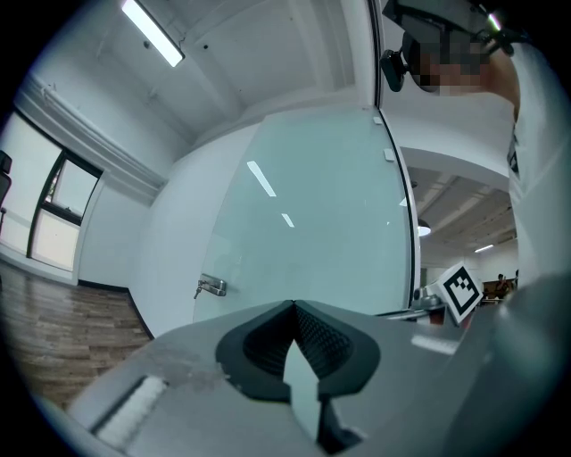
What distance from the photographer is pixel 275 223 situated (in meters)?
0.575

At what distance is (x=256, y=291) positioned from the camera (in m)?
0.504

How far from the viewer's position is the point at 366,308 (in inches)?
14.61

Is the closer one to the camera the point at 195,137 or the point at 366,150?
the point at 366,150

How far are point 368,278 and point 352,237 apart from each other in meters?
0.152

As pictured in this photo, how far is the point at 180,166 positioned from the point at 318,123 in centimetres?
202.2

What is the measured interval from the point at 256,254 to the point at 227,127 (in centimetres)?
225.2

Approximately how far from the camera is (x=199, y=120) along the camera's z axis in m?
1.803

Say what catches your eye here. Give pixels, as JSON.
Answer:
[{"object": "glass door", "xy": [312, 223]}]

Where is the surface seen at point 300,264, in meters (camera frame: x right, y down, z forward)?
(0.041, 0.125, 0.487)

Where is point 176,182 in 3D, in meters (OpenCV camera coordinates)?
(-1.468, -0.630, 1.402)

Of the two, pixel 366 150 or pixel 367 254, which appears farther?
pixel 366 150

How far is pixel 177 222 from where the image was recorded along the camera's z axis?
0.986 metres

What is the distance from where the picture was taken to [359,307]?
37.8 centimetres

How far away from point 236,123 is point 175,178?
1.203 meters

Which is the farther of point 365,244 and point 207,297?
point 207,297

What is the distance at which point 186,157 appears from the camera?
64.11 inches

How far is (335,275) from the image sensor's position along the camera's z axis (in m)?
0.438
